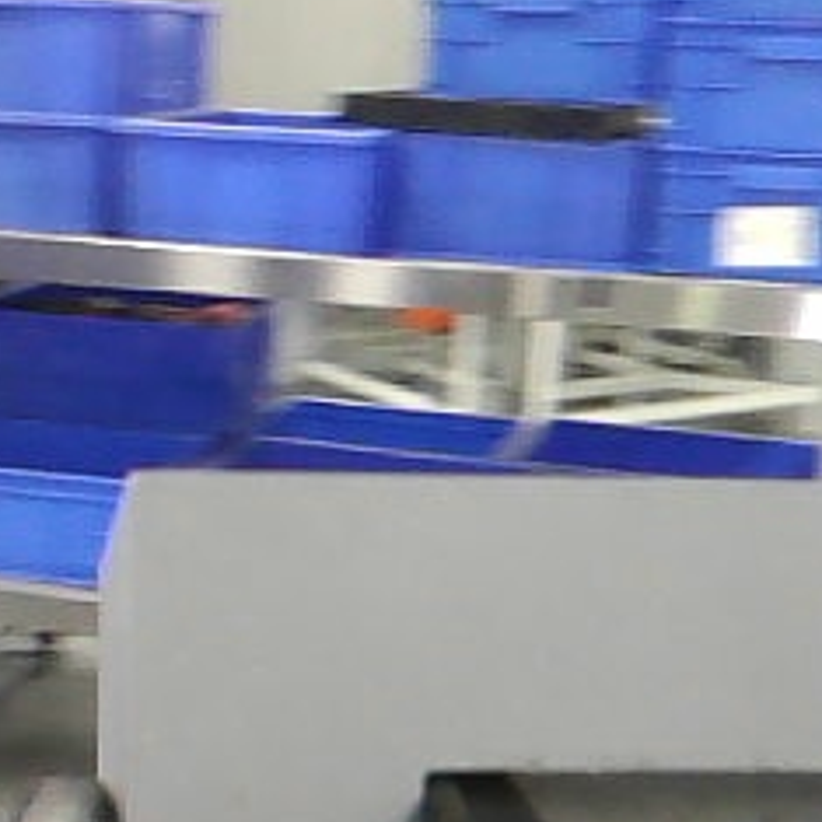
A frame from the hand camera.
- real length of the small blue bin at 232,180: 0.36 metres
